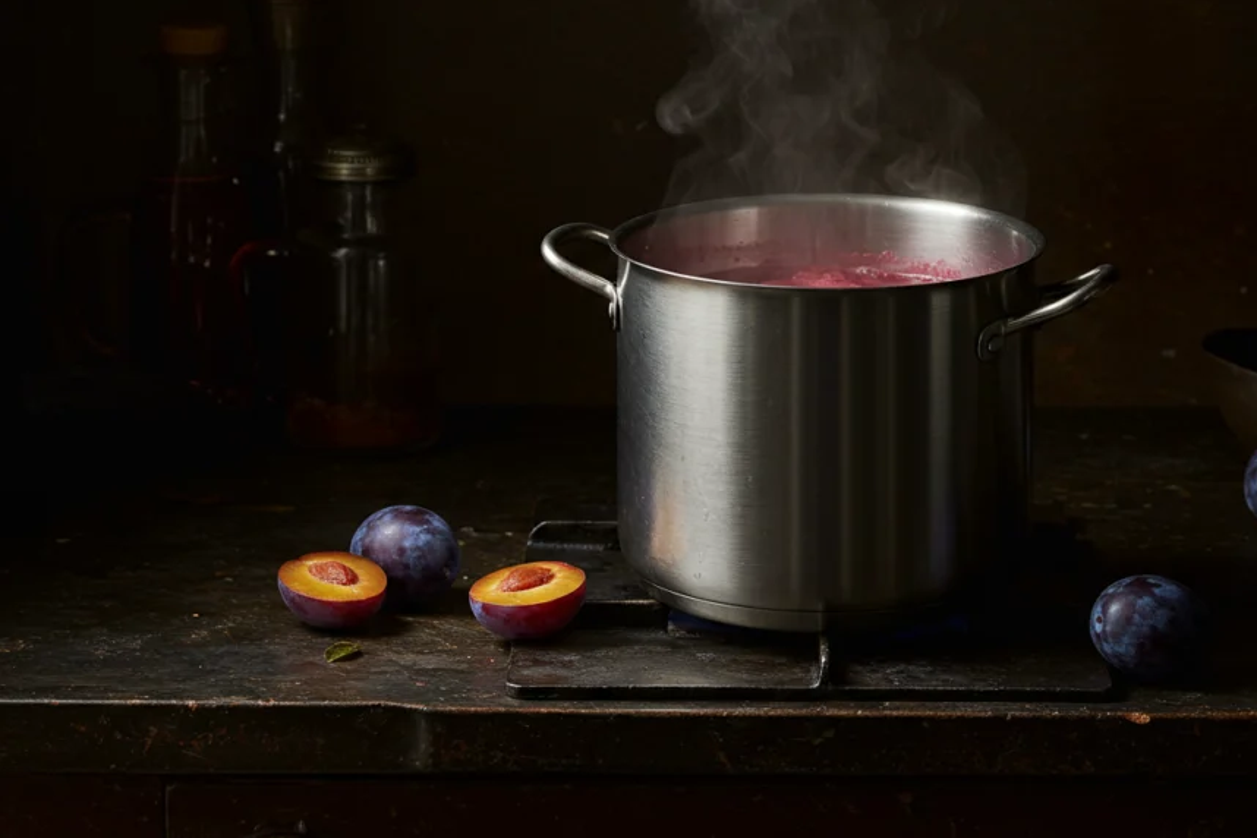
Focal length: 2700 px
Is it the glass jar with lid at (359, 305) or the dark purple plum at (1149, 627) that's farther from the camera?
The glass jar with lid.
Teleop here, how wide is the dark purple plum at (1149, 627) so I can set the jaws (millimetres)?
About 52 millimetres.
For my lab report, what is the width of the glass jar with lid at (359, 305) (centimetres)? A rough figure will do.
About 7 centimetres.
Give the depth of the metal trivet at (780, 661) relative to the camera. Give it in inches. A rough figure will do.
About 47 inches.
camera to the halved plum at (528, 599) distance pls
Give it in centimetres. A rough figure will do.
About 121 centimetres.
